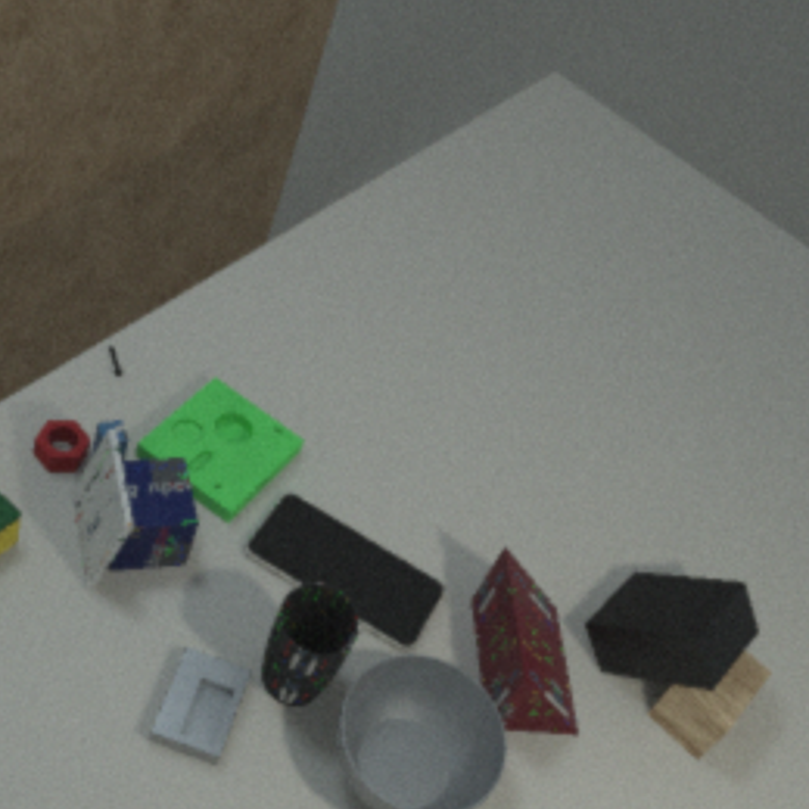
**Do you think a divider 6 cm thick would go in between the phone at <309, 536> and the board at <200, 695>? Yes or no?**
Yes.

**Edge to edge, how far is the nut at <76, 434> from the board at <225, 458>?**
4 cm.

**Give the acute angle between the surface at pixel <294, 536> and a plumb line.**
90°.

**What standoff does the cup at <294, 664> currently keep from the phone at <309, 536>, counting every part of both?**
4 cm.

